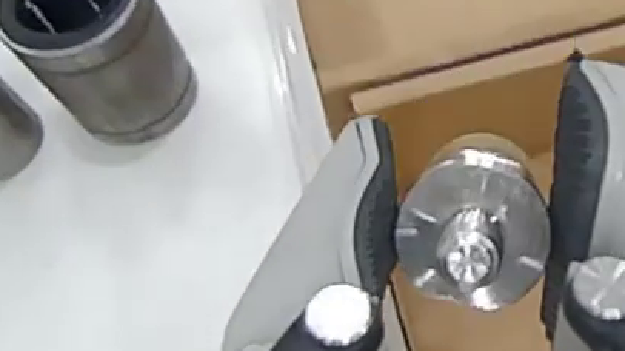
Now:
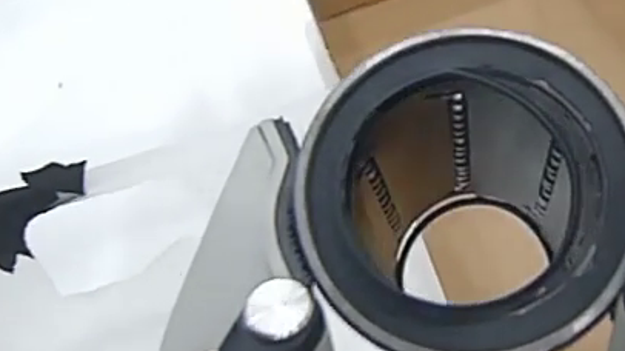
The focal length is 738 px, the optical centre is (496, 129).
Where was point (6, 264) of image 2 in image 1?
out of view
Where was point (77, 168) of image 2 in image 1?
out of view
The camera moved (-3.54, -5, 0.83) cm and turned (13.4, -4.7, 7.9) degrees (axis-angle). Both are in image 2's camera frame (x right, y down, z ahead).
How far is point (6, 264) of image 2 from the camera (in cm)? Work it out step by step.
Same point in image 1: out of view, so can't triangulate
Depth: about 29.5 cm
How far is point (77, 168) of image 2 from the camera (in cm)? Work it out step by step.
Same point in image 1: out of view, so can't triangulate
Depth: about 28.8 cm
